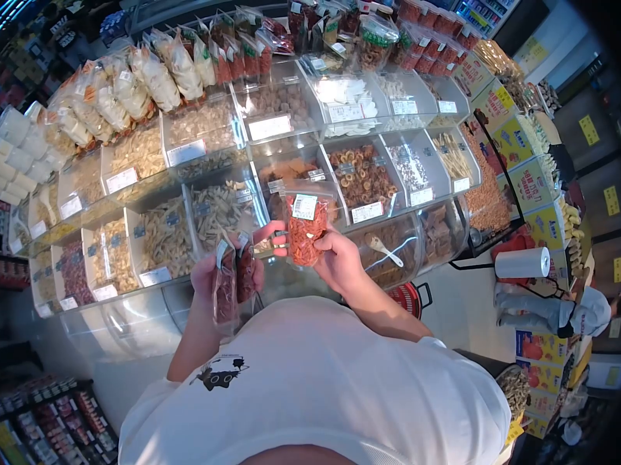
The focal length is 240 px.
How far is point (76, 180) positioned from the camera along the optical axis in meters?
0.47

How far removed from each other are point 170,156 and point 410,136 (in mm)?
760

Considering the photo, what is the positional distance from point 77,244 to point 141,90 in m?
0.58

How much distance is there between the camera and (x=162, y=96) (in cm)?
39.1

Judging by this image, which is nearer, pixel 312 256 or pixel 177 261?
pixel 312 256

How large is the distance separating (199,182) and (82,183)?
415 mm

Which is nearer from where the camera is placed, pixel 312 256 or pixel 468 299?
pixel 312 256

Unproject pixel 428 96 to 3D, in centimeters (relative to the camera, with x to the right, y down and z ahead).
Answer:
(39.5, -44.1, 61.7)

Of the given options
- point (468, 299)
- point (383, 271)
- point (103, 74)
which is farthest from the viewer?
point (468, 299)

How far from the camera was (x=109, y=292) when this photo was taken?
475mm

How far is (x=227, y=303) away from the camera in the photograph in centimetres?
29.8

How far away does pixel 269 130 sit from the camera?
50.9 centimetres

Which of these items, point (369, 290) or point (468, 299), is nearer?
point (369, 290)

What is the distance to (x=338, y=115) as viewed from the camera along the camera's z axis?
54.2 cm

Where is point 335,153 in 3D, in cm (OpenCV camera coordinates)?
(7.9, -23.6, 68.9)

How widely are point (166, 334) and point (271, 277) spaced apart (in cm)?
49.0

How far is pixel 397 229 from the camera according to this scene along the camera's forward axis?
36.80 inches

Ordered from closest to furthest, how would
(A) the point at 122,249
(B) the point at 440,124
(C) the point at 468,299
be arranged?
1. (A) the point at 122,249
2. (B) the point at 440,124
3. (C) the point at 468,299

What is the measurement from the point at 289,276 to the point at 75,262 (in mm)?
795

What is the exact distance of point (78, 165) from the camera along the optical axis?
459 millimetres

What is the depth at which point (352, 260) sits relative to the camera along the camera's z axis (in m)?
0.34

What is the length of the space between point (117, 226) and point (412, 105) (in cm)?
95.6

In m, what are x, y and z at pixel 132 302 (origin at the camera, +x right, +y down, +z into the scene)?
(-0.702, 0.282, 0.724)
